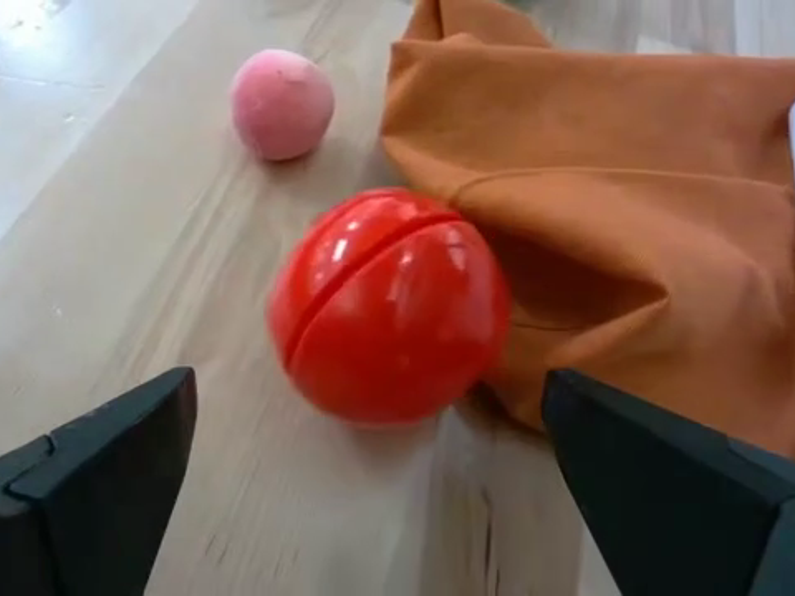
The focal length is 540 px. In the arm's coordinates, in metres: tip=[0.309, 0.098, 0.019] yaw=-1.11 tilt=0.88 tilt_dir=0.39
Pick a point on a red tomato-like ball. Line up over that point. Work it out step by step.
Red tomato-like ball: at (388, 307)
Where the gripper would land: (382, 396)
Gap right in the image ≈ 0.000 m
Gap up in the image ≈ 0.013 m
Image right, in the arm's axes = (cos(yaw), sin(yaw)) = (cos(-1.11), sin(-1.11)) = (0.445, -0.896)
Image up, in the arm's axes = (-sin(yaw), cos(yaw)) = (0.896, 0.445)
Move = gap right × image right + gap up × image up = 0.000 × (0.445, -0.896) + 0.013 × (0.896, 0.445) = (0.012, 0.006) m
New position = tip + move = (0.309, 0.098) + (0.012, 0.006) = (0.321, 0.104) m
Length of the move = √(0.012² + 0.006²) = 0.013 m
Already lined up (within 0.02 m)? 0.013 < 0.02, so yes
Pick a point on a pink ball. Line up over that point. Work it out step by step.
Pink ball: at (282, 103)
Where the gripper would land: (382, 396)
Gap right in the image ≈ -0.025 m
Gap up in the image ≈ 0.095 m
Image right, in the arm's axes = (cos(yaw), sin(yaw)) = (cos(-1.11), sin(-1.11)) = (0.445, -0.896)
Image up, in the arm's axes = (-sin(yaw), cos(yaw)) = (0.896, 0.445)
Move = gap right × image right + gap up × image up = -0.025 × (0.445, -0.896) + 0.095 × (0.896, 0.445) = (0.074, 0.065) m
New position = tip + move = (0.309, 0.098) + (0.074, 0.065) = (0.383, 0.163) m
Length of the move = √(0.074² + 0.065²) = 0.098 m
Already lined up (within 0.02 m)? 0.098 ≥ 0.02, so no
